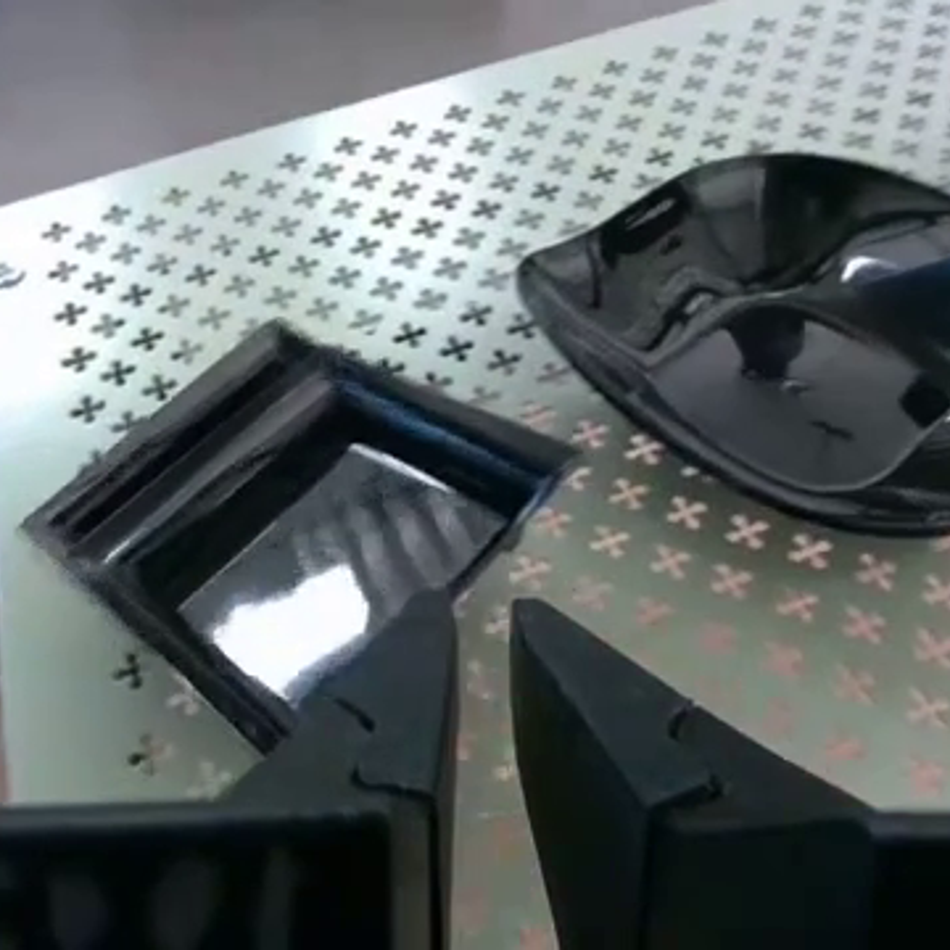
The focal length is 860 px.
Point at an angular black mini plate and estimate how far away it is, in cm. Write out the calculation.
Pixel: (312, 492)
Endpoints: (143, 638), (433, 393)
Span in the image = sqrt((433 - 143)^2 + (638 - 393)^2) = 380 px
Real span ≈ 7.2 cm
Depth = focal length * real span / span in the image = 860 * 7.2 / 380 = 16.3 cm
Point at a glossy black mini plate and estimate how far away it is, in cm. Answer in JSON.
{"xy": [835, 328], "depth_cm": 15.4}
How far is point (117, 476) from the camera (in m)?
0.17
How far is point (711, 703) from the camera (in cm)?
13.7
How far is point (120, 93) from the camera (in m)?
2.16
